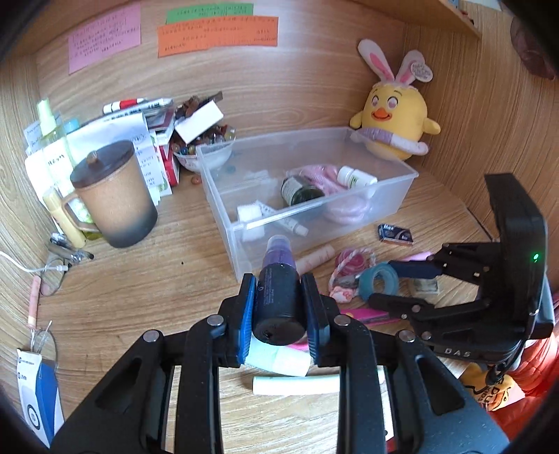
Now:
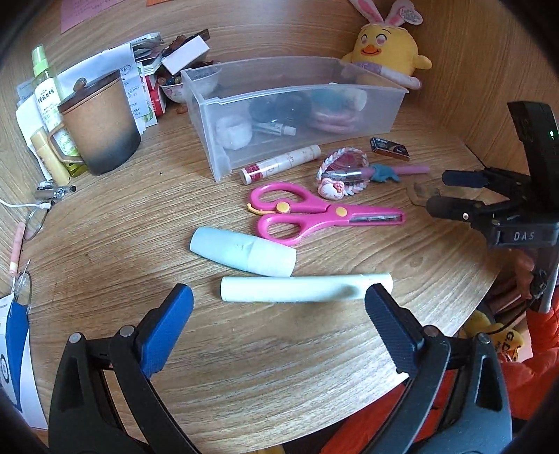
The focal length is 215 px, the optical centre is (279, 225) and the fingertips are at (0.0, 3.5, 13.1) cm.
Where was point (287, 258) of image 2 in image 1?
[303, 362]
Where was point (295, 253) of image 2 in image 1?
[310, 356]
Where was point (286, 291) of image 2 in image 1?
[302, 388]
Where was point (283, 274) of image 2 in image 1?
[300, 374]
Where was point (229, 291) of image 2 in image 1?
[259, 389]
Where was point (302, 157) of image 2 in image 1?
[317, 261]
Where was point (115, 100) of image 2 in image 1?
[131, 181]
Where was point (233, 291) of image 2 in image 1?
[262, 389]
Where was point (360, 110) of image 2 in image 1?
[370, 198]
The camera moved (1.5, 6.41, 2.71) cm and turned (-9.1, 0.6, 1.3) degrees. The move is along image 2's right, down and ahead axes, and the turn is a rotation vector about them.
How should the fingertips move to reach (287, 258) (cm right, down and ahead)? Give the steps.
In image 1: (303, 362)
Lens distortion: too large to triangulate
Depth by eye: about 13.4 cm
Right of the camera = (x - centre x) * depth / focal length = (287 - 279) * 13.4 / 215 = 0.5 cm
Down from the camera = (y - centre y) * depth / focal length = (258 - 225) * 13.4 / 215 = 2.1 cm
From the fingertips = (right, down, depth) - fingertips = (0.5, 2.1, 13.4) - (0.0, 3.5, 13.1) = (0.5, -1.4, 0.3) cm
Would closing now pinch that exact spot? maybe
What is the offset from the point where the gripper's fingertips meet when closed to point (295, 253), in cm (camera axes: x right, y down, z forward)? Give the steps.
In image 1: (310, 356)
Lens distortion: too large to triangulate
Depth by eye: about 13.7 cm
Right of the camera = (x - centre x) * depth / focal length = (295 - 279) * 13.7 / 215 = 1.0 cm
Down from the camera = (y - centre y) * depth / focal length = (253 - 225) * 13.7 / 215 = 1.8 cm
From the fingertips = (right, down, depth) - fingertips = (1.0, 1.8, 13.7) - (0.0, 3.5, 13.1) = (1.0, -1.7, 0.6) cm
Would closing now pinch that exact spot? maybe
